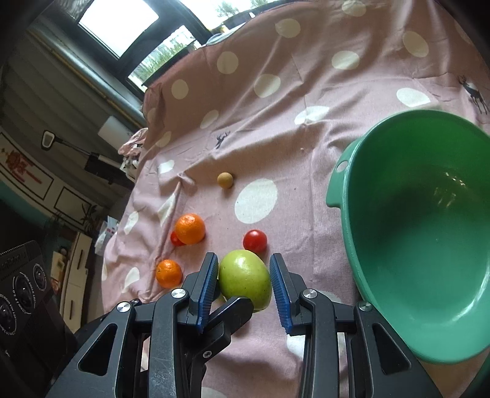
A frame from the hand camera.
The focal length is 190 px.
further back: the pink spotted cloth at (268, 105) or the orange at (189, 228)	The pink spotted cloth
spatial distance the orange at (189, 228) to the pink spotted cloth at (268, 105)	0.295 m
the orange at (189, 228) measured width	0.045 m
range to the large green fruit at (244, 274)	0.106 m
